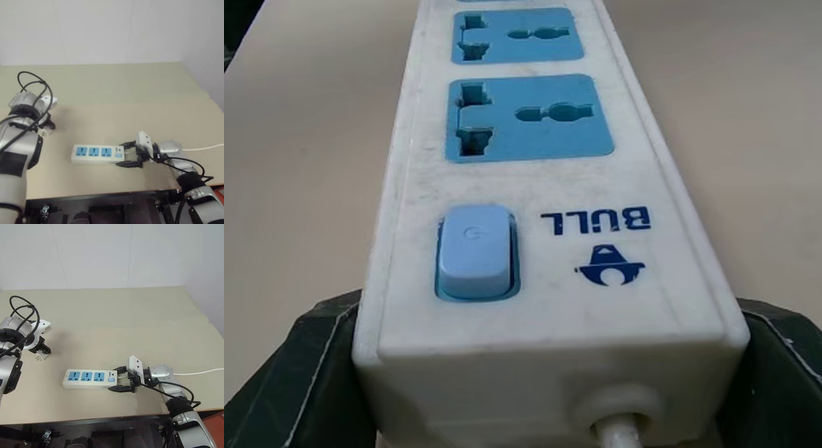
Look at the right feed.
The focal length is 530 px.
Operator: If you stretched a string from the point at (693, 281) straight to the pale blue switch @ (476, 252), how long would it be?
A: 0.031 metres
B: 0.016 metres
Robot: A
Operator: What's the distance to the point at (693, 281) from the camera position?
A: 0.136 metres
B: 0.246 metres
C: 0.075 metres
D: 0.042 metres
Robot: C
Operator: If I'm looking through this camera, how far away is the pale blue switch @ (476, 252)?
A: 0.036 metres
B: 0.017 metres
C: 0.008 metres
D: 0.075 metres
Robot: D
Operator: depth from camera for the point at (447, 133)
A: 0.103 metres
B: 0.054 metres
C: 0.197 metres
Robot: A
